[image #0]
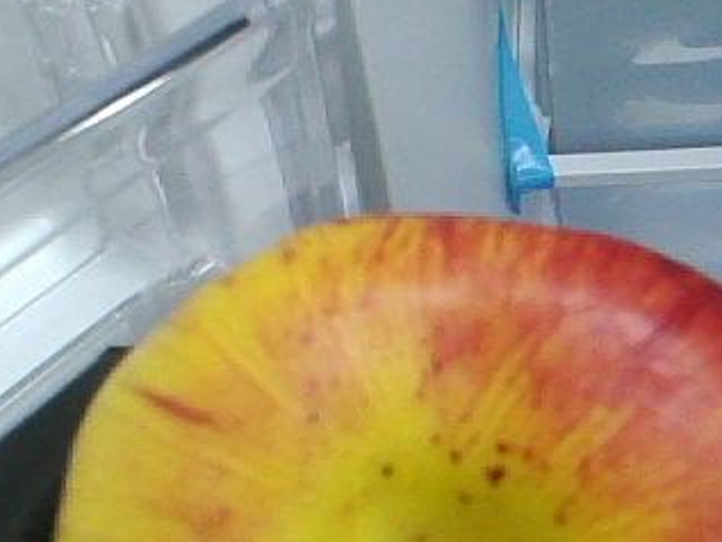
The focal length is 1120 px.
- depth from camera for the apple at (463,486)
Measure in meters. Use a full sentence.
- The estimated depth of the apple at (463,486) from the camera is 0.083 m.
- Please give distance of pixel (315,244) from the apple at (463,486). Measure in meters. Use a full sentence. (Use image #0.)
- Going straight from pixel (315,244) to the apple at (463,486) covers 0.024 m.
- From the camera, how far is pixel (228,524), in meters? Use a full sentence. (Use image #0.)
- The image puts pixel (228,524) at a depth of 0.080 m.
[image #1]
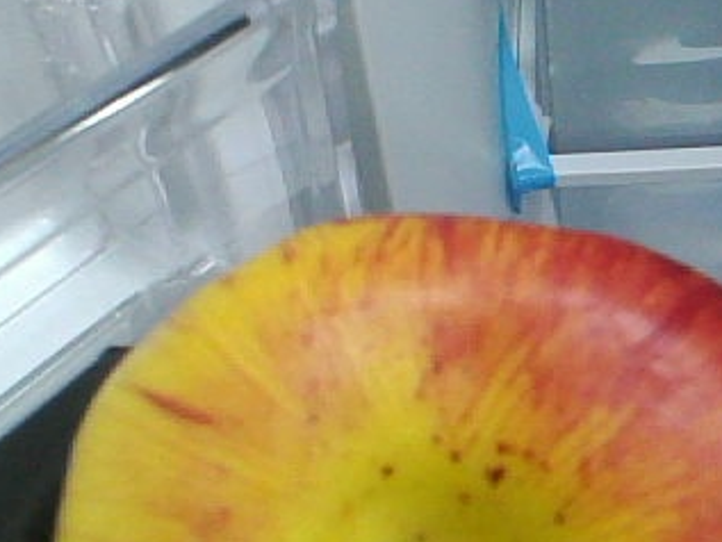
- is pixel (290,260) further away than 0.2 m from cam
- no
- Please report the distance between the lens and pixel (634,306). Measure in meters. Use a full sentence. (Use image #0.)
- The camera sees pixel (634,306) at a depth of 0.088 m.
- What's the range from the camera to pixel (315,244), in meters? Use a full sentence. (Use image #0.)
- The camera is separated from pixel (315,244) by 0.096 m.
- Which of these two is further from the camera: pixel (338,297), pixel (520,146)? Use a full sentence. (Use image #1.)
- Of pixel (338,297) and pixel (520,146), the one farther from the camera is pixel (520,146).
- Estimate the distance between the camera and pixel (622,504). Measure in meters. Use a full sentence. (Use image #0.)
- The camera is separated from pixel (622,504) by 0.083 m.
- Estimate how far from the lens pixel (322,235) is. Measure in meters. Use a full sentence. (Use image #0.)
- The estimated depth of pixel (322,235) from the camera is 0.097 m.
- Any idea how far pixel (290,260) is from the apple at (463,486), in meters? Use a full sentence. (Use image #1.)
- Taking depth into account, pixel (290,260) and the apple at (463,486) are 0.024 m apart.
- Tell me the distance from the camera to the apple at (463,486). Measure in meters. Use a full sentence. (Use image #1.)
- The camera is separated from the apple at (463,486) by 0.083 m.
